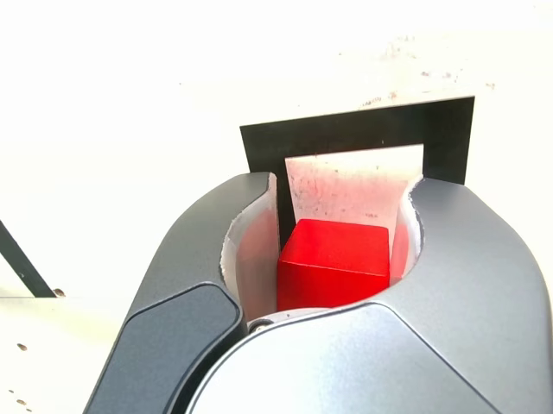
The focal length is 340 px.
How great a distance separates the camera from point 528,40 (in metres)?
0.119

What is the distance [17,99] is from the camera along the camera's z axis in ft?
0.541

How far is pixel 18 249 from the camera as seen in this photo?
8.87 inches

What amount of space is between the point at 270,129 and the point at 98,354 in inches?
9.90

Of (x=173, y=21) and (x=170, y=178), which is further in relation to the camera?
(x=170, y=178)

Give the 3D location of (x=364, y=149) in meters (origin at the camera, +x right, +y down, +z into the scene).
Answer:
(0.040, -0.026, 0.150)

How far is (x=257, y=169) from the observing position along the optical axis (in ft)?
0.538

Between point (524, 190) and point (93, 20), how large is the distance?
0.200 meters

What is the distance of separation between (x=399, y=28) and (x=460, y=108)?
4.0cm

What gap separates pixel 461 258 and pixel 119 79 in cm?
15.2

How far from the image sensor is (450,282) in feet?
0.215

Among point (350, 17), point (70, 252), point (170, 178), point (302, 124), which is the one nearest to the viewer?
point (350, 17)

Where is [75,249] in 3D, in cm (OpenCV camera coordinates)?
(-12.8, 2.7, 21.6)

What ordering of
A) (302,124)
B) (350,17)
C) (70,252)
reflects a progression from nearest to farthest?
1. (350,17)
2. (302,124)
3. (70,252)

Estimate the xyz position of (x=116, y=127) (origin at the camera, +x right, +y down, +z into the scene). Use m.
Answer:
(-0.077, -0.039, 0.164)

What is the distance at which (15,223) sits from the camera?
212 mm

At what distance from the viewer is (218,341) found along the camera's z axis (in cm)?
6.3

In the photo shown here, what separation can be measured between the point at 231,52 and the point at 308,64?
0.105 feet

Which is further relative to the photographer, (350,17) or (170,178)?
(170,178)

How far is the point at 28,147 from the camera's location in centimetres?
17.9

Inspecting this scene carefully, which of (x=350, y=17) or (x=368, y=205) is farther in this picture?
(x=368, y=205)

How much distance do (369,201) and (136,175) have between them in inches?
4.73

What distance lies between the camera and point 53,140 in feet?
0.571
